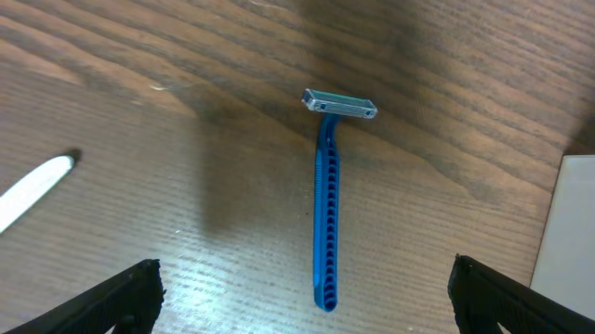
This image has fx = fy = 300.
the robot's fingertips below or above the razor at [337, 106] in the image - below
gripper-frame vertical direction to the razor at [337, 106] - up
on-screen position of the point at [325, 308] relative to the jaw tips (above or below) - below
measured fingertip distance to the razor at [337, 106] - 84 mm
